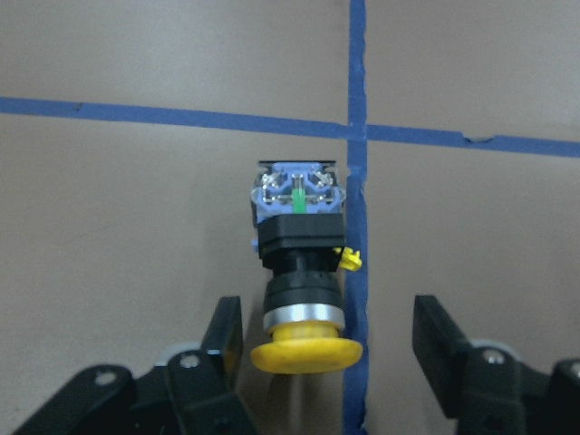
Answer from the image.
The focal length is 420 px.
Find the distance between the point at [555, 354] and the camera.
171 millimeters
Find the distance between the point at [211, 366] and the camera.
109 millimeters
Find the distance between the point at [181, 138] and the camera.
206 millimeters
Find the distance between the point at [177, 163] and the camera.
200 millimeters
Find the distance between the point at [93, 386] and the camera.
98 millimeters
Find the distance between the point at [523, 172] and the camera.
208 millimeters
